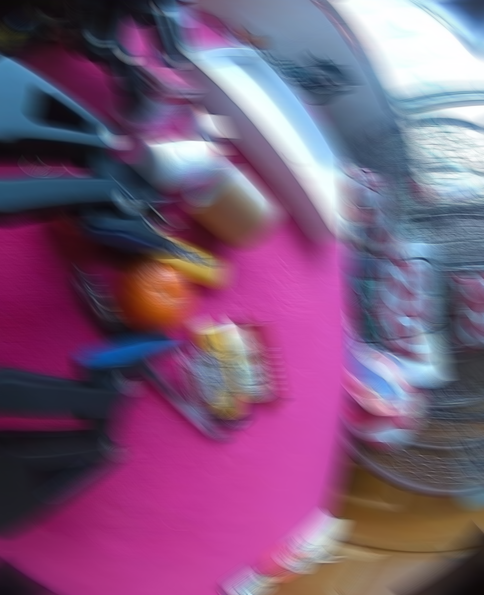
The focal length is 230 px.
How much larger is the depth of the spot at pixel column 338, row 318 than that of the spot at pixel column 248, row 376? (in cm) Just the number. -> 16.9
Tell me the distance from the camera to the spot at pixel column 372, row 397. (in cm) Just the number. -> 32.5
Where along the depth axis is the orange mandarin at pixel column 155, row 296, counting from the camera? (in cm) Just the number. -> 10.5
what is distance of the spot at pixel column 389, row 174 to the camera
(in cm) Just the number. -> 53.4
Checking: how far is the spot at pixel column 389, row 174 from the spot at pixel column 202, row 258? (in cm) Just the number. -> 74.7
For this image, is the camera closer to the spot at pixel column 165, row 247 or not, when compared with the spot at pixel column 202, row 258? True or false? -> true
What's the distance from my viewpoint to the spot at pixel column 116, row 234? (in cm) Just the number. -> 7.5
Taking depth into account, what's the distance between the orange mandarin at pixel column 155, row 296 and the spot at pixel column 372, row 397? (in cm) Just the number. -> 40.6
